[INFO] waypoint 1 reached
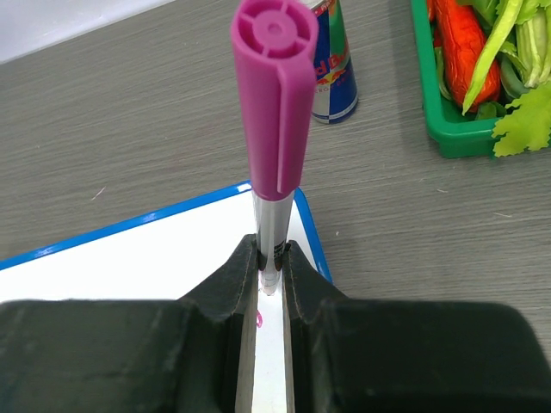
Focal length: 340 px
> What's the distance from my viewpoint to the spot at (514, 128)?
approximately 21.9 cm
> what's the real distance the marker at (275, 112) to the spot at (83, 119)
approximately 53.4 cm
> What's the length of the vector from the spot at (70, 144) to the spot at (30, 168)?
approximately 7.5 cm
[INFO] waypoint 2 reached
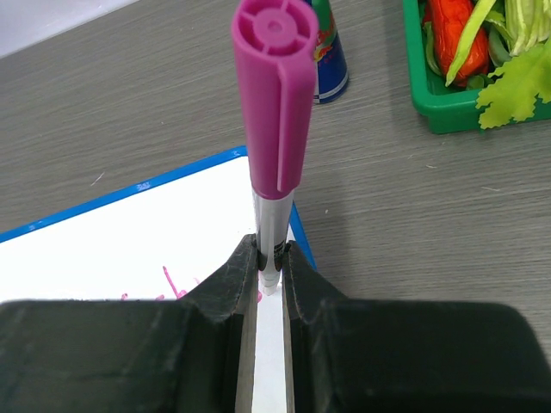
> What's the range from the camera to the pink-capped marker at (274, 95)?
approximately 5.0 cm
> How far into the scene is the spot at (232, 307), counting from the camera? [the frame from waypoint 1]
approximately 7.5 cm
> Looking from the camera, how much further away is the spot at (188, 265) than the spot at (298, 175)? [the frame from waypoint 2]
approximately 13.2 cm
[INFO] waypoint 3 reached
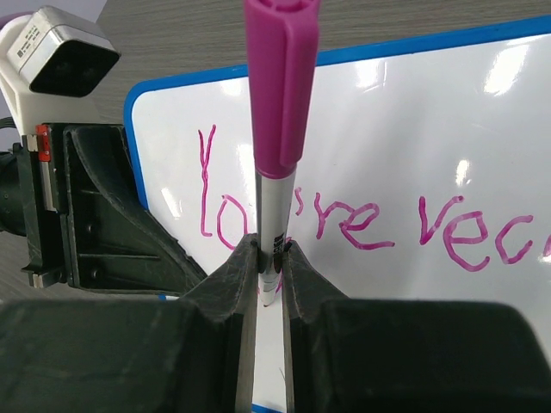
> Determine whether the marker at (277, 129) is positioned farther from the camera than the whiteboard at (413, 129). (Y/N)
N
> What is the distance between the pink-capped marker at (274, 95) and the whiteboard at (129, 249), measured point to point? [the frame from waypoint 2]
approximately 18.9 cm
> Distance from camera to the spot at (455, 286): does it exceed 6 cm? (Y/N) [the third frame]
Y
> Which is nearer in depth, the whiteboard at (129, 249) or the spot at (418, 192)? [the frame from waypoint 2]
the whiteboard at (129, 249)
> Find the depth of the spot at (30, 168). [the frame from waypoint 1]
approximately 49.2 cm
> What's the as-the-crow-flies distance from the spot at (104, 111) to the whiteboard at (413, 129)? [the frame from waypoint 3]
approximately 47.0 cm
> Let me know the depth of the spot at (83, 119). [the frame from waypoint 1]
approximately 49.2 cm
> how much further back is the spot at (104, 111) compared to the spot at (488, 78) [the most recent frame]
approximately 35.9 cm
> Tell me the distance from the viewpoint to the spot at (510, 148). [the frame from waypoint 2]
approximately 26.3 cm
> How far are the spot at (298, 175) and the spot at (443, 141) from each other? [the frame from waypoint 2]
approximately 25.8 cm
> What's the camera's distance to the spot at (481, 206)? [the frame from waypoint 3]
approximately 13.4 cm
